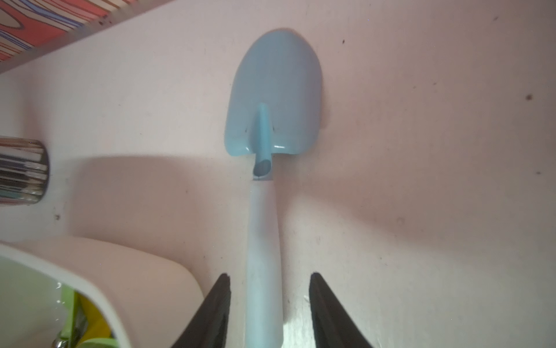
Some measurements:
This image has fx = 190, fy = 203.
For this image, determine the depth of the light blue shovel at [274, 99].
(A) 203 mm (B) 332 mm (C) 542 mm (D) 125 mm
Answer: D
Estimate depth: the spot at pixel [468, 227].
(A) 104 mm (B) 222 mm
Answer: A
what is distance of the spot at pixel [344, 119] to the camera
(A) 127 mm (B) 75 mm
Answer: A
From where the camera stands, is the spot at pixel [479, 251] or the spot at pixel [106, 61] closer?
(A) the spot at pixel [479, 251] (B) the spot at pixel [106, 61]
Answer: A
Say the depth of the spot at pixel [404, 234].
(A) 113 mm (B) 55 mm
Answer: A
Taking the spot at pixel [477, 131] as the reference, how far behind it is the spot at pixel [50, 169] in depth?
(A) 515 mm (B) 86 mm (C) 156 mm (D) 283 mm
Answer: C
